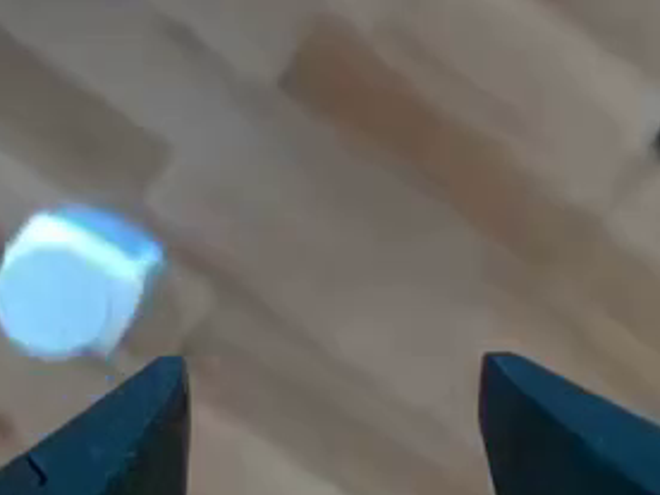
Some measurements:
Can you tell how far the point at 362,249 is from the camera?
About 34.1 cm.

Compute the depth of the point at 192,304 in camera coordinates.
About 33.8 cm.

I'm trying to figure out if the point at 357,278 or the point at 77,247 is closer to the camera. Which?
The point at 77,247.

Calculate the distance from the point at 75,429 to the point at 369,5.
About 28.2 cm.

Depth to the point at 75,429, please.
About 7.8 cm.

